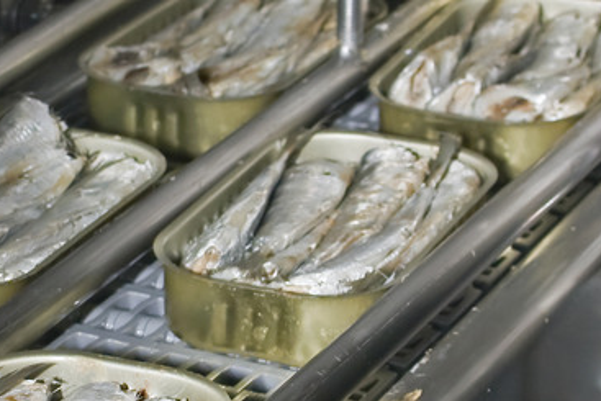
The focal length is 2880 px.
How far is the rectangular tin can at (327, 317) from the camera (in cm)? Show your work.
Edges: (192, 346), (424, 141)
Real span: about 9.1 cm
Span in the image = sqrt((424 - 192)^2 + (346 - 141)^2) = 310 px
Distance from the camera = focal length * real span / span in the image = 2880 * 9.1 / 310 = 84.5 cm
